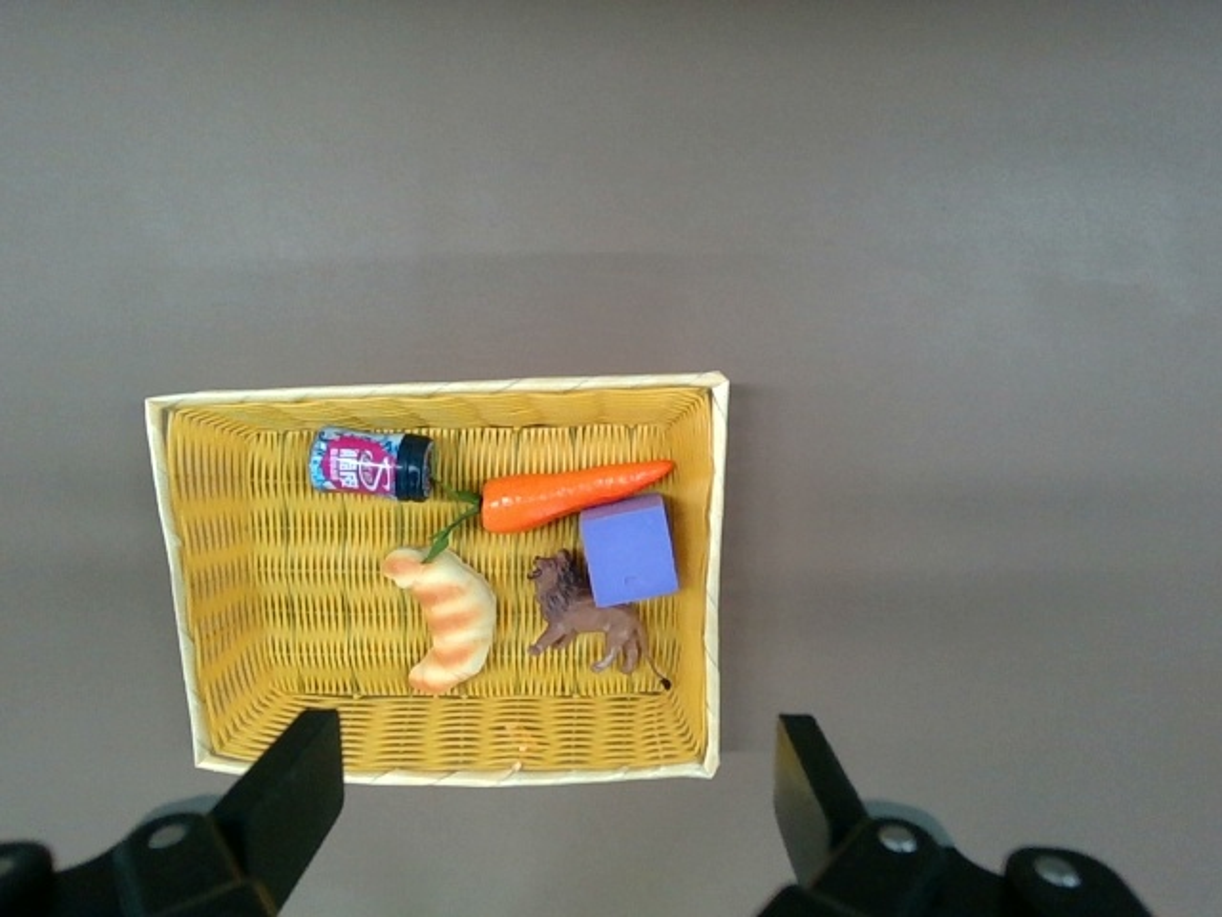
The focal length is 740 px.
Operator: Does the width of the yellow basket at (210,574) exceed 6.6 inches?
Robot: Yes.
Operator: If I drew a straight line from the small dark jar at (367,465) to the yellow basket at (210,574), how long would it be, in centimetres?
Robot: Approximately 15.3 centimetres.
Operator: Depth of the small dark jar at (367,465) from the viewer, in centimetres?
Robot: Roughly 51.1 centimetres.
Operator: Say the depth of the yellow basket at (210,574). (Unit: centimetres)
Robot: Roughly 54.1 centimetres.
